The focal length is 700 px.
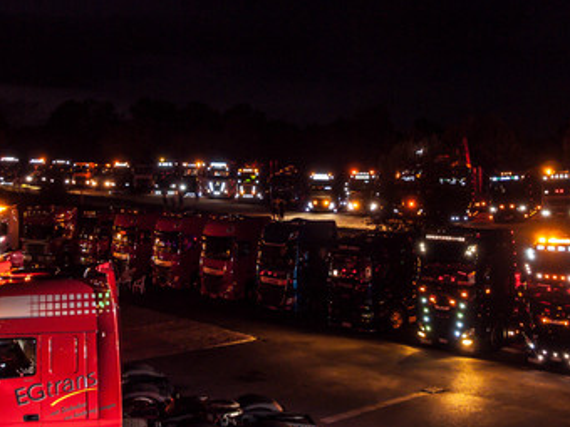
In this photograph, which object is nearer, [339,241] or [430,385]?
[430,385]

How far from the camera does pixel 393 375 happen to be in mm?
15457

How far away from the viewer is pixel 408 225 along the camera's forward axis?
77.6 ft

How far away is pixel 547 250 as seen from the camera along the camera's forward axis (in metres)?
16.1

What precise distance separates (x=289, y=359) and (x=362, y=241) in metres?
4.11

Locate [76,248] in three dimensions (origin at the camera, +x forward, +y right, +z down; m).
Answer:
(32.17, -9.45, 1.56)

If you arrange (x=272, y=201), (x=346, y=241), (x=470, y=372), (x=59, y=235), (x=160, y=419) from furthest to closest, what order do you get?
1. (x=272, y=201)
2. (x=59, y=235)
3. (x=346, y=241)
4. (x=470, y=372)
5. (x=160, y=419)

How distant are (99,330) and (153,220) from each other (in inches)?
724

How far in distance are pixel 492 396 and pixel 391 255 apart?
6.24 metres

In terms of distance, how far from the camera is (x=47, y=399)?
9121mm

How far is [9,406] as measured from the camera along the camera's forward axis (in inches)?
355

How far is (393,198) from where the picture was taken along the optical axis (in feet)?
83.2

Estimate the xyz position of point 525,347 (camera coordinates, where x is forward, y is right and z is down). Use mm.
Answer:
(16515, 5490, 3030)

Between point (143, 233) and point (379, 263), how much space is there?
11934 mm

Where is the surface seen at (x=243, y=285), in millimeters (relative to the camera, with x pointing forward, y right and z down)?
(23669, -1361, 2353)

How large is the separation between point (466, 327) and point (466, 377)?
2.13 metres

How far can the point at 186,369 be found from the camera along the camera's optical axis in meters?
16.1

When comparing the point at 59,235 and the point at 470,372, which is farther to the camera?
the point at 59,235

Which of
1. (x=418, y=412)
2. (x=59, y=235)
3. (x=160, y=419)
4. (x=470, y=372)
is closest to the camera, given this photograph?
(x=160, y=419)

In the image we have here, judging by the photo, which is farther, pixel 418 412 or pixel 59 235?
pixel 59 235

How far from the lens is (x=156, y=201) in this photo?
63717mm

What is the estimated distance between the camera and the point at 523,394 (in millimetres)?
14047

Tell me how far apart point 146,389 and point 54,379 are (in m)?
2.70
